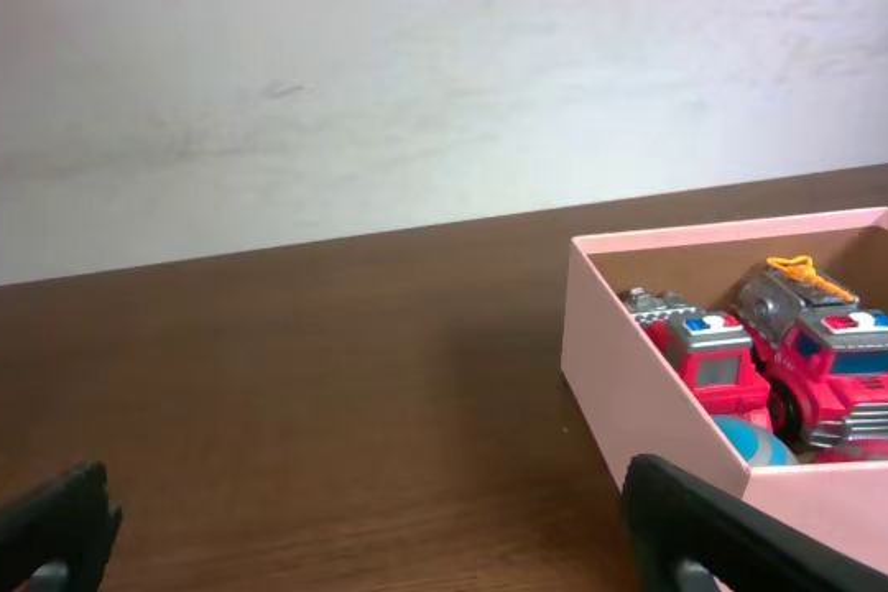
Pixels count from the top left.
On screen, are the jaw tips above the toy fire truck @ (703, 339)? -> No.
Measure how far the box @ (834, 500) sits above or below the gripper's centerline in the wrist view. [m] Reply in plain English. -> In end-effector coordinates, the vertical delta from the gripper's pointing axis to the box @ (834, 500) is 0.064 metres down.
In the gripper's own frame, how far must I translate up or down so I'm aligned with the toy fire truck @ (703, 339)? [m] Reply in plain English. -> The TCP, moving up or down in the end effector's frame to center on the toy fire truck @ (703, 339), needs to go 0.067 metres down.
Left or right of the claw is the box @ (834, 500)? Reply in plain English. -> In this image, the box @ (834, 500) sits on the gripper's right.
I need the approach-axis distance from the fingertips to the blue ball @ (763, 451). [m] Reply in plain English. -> Along the gripper's pointing direction, the blue ball @ (763, 451) lies ahead of the fingertips by 0.113 metres.
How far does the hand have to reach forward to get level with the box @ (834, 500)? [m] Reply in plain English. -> The axial distance from the jaws to the box @ (834, 500) is 0.056 metres.
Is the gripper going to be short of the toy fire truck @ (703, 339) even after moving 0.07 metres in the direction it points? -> Yes
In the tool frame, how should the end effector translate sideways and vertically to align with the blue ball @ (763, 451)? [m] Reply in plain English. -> To line the gripper up with the blue ball @ (763, 451) in its own frame, it should move 0.177 metres to the right and 0.095 metres down.
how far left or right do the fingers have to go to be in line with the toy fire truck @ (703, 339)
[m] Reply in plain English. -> With respect to the gripper tips, the lateral displacement of the toy fire truck @ (703, 339) is 0.169 metres to the right.
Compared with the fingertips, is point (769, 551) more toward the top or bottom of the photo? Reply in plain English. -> Point (769, 551) is closer to the bottom edge than the fingertips.
